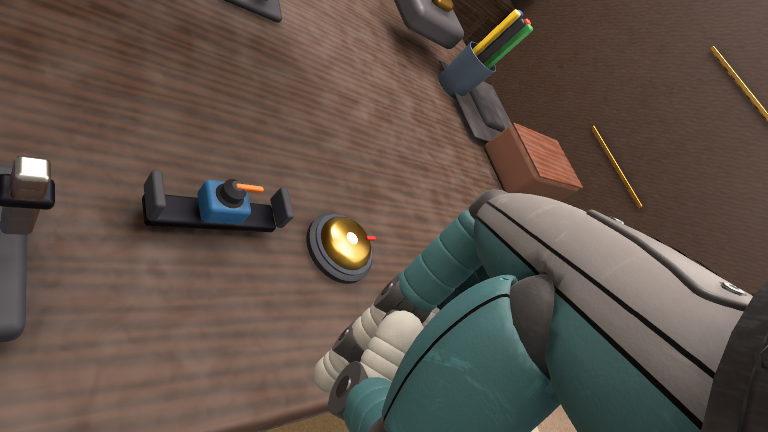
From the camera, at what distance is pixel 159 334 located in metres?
0.41

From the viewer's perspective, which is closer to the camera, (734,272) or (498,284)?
(498,284)

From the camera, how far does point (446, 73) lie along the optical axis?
1.08 metres

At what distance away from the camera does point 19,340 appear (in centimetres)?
33.9

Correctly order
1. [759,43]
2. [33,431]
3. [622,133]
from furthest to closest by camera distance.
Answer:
[622,133] > [759,43] > [33,431]

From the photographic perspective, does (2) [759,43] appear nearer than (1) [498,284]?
No

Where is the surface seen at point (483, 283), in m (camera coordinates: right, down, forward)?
(0.018, 0.012, 0.083)

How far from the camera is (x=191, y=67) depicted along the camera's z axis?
0.59 m

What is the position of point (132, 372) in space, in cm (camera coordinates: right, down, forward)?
(-20.9, 13.0, 37.6)

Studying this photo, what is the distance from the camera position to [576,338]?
0.07 m

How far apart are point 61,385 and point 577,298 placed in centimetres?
40.4

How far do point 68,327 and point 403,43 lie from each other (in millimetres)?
924

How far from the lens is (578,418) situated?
0.06 meters

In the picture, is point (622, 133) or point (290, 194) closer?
point (290, 194)

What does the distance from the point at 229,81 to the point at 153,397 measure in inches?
16.52

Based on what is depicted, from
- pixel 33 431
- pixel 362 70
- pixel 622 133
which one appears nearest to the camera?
pixel 33 431

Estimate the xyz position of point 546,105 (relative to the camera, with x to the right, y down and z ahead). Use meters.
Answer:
(0.745, -0.507, 2.075)

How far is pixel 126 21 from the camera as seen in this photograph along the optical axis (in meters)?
0.56

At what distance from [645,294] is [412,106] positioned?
36.08 inches

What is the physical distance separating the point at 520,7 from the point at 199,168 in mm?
2133

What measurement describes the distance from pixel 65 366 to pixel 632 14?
7.075ft

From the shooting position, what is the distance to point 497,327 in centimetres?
7.4

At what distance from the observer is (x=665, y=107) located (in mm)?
1725
